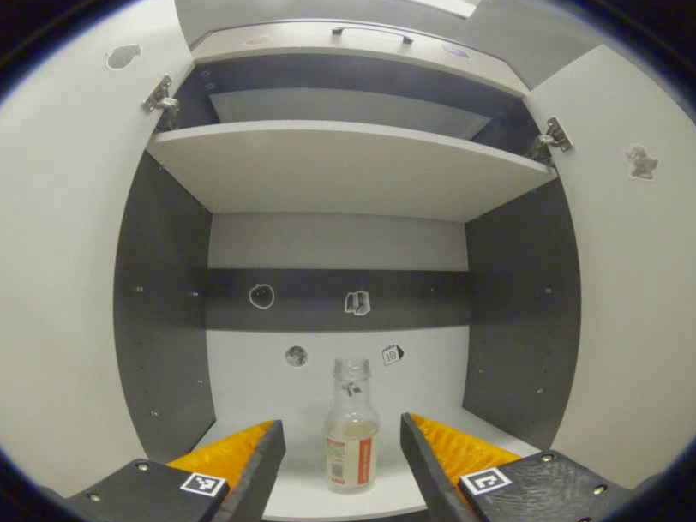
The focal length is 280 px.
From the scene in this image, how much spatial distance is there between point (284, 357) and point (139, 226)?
33.0cm

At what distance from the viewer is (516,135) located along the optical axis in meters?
0.336

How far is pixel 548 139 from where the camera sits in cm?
25.9

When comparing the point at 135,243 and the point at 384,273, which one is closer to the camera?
the point at 135,243

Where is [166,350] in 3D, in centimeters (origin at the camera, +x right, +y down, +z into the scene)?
(-22.8, 12.3, 27.2)

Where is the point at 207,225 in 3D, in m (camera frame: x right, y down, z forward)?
(-0.252, -0.076, 0.446)

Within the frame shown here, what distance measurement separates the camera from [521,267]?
36.3 cm

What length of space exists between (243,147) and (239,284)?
0.273m

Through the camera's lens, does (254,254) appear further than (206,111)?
Yes

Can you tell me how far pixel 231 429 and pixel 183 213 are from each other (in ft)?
1.418

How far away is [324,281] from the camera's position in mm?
470

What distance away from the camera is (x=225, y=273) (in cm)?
44.6

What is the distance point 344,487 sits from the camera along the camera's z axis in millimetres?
215

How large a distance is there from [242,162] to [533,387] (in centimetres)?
52.3

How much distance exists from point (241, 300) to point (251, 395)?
197 millimetres

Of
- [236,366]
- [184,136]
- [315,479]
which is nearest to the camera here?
[184,136]

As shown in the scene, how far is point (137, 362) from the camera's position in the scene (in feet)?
0.658

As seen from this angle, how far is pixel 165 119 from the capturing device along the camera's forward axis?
218mm

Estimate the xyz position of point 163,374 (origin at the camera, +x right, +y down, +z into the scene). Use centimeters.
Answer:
(-22.5, 15.1, 25.0)

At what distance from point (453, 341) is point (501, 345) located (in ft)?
0.360

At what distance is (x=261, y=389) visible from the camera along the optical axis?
417 mm

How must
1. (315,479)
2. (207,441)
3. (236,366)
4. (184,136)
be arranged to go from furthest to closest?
1. (236,366)
2. (207,441)
3. (315,479)
4. (184,136)
